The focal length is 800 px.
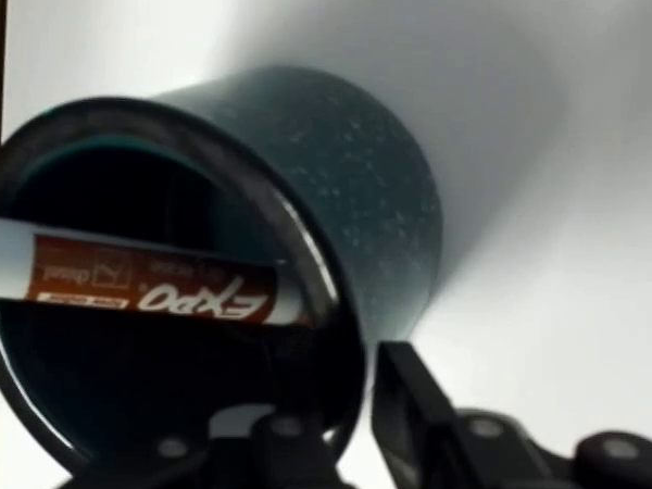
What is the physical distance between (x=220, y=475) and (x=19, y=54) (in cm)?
20.4

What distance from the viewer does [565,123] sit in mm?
221

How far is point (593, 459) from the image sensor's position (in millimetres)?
125

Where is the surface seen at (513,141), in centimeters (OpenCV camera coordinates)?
(4.9, -2.7, 22.7)

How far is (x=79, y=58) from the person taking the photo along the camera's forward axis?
0.863ft

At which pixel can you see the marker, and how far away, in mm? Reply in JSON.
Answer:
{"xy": [127, 264], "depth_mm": 184}

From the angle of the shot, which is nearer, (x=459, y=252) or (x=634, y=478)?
(x=634, y=478)

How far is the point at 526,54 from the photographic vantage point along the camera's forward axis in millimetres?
219

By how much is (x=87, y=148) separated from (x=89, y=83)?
0.11 metres

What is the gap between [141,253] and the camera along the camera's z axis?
0.19 metres

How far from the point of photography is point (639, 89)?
0.700ft

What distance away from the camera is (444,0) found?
221 millimetres

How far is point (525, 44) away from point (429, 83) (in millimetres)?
25

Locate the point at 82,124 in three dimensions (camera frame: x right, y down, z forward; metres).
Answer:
(-0.051, -0.025, 0.164)

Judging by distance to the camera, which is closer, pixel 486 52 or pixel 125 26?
pixel 486 52

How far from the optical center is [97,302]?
183 mm

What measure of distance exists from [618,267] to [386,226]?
2.83 inches

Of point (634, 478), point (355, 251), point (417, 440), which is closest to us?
point (634, 478)
